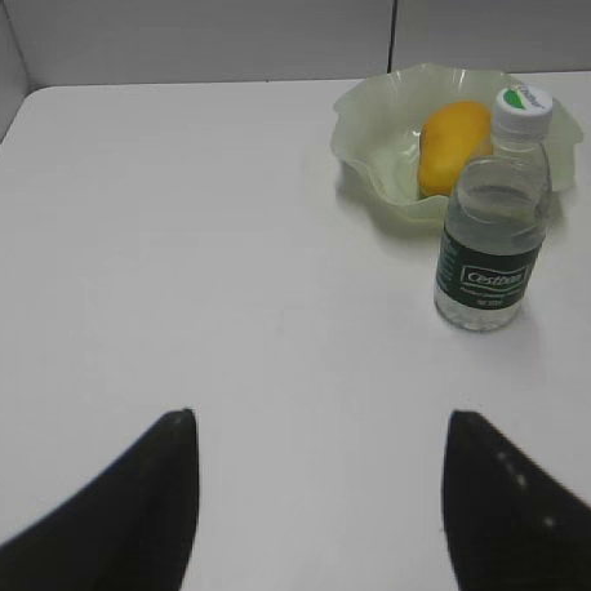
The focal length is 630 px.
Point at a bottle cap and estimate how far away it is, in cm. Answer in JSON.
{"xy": [520, 116], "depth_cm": 34.3}
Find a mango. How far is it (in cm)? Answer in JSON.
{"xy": [457, 128], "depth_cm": 53.7}
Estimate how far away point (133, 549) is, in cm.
8.3
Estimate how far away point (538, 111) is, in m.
0.34
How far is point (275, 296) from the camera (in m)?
0.48
